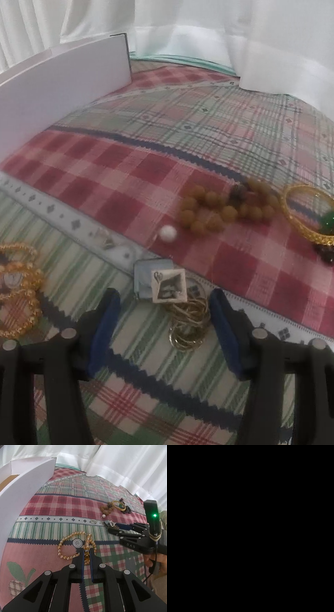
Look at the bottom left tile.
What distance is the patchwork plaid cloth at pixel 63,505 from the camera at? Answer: 22.4 centimetres.
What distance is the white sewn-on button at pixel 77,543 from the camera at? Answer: 18.2 centimetres.
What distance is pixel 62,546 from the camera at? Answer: 16.8 centimetres.
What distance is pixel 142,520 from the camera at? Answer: 34.7 centimetres.
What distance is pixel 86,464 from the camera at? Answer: 35.5 centimetres.
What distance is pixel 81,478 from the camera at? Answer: 34.6 centimetres.
